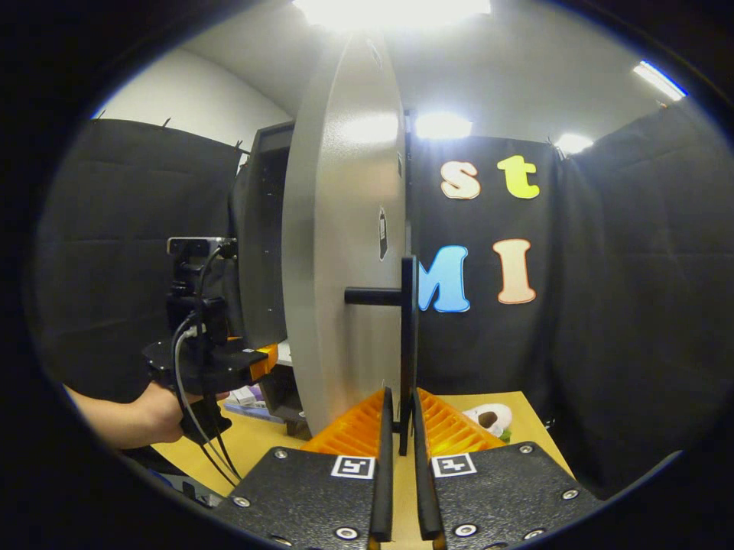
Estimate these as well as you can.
- relative depth the surface at (524, 280) wrt the small white plush toy at (488, 418): 38.2cm
- the tabletop at (266, 439) z distance from camera: 52.5cm
- depth to the surface at (478, 316): 88.0cm
